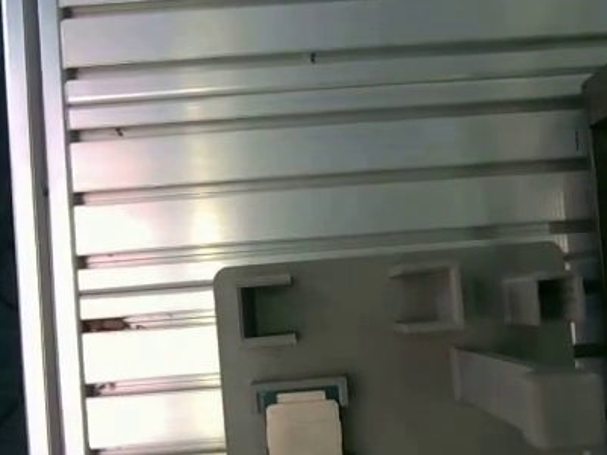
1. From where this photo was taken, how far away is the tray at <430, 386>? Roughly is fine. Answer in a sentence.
It's about 36 centimeters away.
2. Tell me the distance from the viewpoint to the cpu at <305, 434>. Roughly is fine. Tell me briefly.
Around 34 centimeters.
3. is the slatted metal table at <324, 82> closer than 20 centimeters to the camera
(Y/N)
N.
